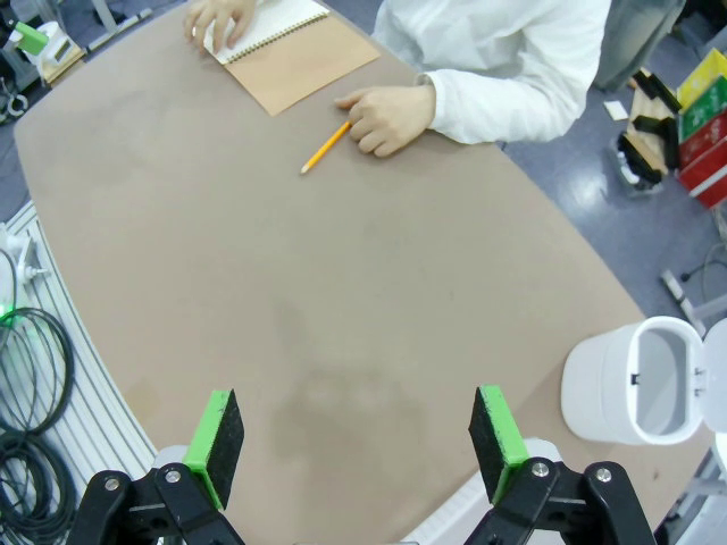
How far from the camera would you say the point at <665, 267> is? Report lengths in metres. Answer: Depth: 1.548 metres.
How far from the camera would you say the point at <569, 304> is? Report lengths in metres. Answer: Depth: 0.492 metres.
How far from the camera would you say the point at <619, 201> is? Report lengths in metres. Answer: Depth: 1.619 metres.
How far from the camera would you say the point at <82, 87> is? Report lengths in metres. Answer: Depth: 0.547 metres.
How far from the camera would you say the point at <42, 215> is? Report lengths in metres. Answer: Depth: 0.479 metres.
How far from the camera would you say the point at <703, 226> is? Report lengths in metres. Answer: Depth: 1.632 metres.
